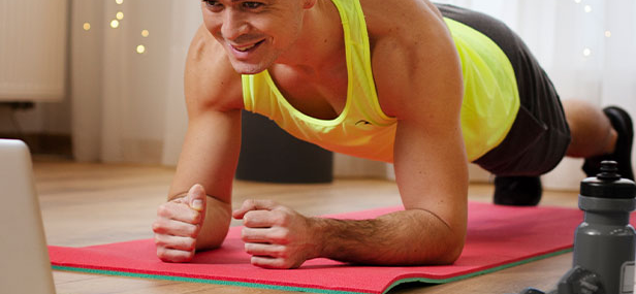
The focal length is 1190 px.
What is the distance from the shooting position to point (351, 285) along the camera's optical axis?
65.1 inches

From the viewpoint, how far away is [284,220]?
66.5 inches

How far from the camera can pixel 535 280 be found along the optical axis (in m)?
1.88

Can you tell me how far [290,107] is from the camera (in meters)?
1.89

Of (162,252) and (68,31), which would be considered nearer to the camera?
(162,252)

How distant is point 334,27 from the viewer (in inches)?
71.8

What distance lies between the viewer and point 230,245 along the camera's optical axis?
207cm

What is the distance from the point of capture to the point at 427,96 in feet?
6.02

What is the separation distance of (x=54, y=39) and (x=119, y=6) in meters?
0.30

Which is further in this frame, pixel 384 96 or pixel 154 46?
pixel 154 46

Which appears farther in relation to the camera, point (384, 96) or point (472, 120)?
point (472, 120)

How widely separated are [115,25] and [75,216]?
5.57ft

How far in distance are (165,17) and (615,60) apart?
155 centimetres

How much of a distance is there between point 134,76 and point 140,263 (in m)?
2.45

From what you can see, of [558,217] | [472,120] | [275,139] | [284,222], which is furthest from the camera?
[275,139]

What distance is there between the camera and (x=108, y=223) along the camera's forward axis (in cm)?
249

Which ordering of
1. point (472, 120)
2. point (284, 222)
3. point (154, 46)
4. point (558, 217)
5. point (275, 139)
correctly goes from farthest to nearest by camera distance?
point (154, 46) > point (275, 139) > point (558, 217) > point (472, 120) > point (284, 222)

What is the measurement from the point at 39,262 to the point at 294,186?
89.3 inches

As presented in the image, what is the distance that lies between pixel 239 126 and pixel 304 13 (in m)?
0.27

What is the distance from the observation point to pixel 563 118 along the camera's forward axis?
2654 millimetres

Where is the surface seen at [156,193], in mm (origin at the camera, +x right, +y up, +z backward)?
(-431, -124, -3173)

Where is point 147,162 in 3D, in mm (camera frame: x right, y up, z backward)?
(-601, -55, -4181)

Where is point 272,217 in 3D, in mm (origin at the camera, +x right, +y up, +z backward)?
(-65, -99, -1693)
